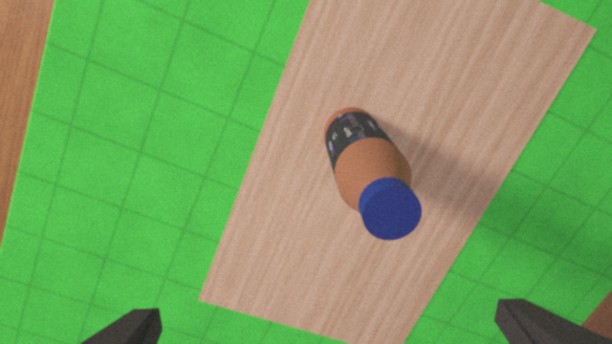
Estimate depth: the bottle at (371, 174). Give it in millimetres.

I'd say 217 mm.

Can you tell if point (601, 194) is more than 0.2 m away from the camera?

yes

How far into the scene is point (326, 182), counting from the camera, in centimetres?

It's 35.2 cm away.

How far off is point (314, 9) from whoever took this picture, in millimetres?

Roughly 300 mm.

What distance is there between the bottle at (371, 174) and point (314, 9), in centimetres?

My estimate is 15.1 cm.

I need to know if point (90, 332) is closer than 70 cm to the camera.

yes

